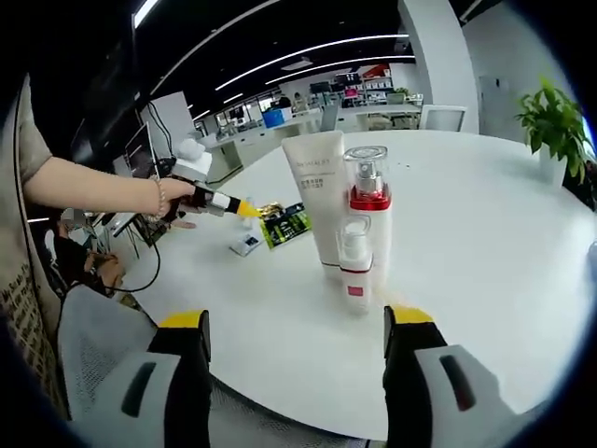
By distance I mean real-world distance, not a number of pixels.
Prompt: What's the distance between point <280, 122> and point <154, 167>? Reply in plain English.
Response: The distance is about 244.3 cm.

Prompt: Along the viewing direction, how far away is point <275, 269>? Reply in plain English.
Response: Point <275, 269> sits about 30.4 cm away.

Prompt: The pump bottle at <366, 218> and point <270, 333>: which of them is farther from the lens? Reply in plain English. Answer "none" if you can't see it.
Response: Farther: point <270, 333>

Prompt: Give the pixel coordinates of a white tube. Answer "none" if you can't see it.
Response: <317, 202>

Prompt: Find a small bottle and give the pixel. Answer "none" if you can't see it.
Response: <355, 271>

